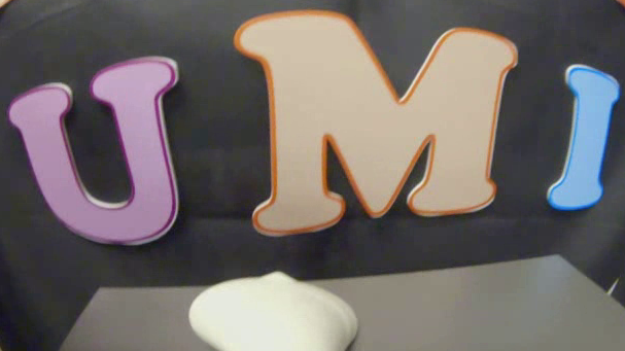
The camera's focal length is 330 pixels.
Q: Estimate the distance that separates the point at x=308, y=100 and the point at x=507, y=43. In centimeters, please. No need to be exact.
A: It's about 27 centimeters.
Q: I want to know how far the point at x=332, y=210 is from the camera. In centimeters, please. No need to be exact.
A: Close to 40 centimeters.
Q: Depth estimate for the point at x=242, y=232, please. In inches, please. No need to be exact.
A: Roughly 16 inches.
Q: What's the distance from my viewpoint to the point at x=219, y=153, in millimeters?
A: 368 millimeters or so.
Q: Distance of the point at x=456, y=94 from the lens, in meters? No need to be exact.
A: The point at x=456, y=94 sits about 0.36 meters away.
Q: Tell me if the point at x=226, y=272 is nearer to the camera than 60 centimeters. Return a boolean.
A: true
